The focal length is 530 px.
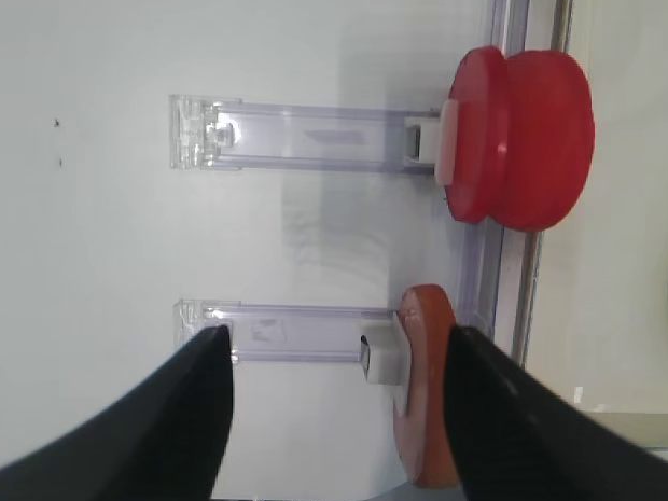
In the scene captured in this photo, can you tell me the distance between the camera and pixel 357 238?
0.304 m

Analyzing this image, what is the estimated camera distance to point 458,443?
0.363ft

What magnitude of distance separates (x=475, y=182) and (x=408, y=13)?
0.368 ft

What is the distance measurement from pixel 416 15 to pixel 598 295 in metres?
0.194

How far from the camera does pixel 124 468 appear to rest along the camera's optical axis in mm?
68

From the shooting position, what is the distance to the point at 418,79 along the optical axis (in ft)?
0.931

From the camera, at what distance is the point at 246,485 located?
1.105ft

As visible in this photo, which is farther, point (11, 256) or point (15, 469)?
point (11, 256)

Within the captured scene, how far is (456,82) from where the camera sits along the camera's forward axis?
0.255m

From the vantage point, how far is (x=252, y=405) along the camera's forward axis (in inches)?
12.77

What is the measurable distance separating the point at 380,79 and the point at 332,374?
17.4 centimetres

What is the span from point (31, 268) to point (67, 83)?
104 millimetres

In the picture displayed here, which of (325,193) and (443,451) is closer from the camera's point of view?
(443,451)

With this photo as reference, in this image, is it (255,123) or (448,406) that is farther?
(255,123)

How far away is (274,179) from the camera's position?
29.4 cm

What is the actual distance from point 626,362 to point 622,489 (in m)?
0.307

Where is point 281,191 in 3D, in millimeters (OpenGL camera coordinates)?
(-29, 33, -295)

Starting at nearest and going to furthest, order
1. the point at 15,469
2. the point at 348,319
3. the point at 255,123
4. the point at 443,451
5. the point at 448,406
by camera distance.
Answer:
1. the point at 15,469
2. the point at 448,406
3. the point at 443,451
4. the point at 255,123
5. the point at 348,319

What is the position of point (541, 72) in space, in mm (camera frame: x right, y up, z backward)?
(90, 77, -227)

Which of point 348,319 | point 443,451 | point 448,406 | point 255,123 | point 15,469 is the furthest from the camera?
point 348,319

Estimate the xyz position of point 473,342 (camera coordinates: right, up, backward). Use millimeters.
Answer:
(28, -18, -107)

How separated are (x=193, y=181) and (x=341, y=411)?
0.163 metres

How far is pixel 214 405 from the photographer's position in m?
0.106
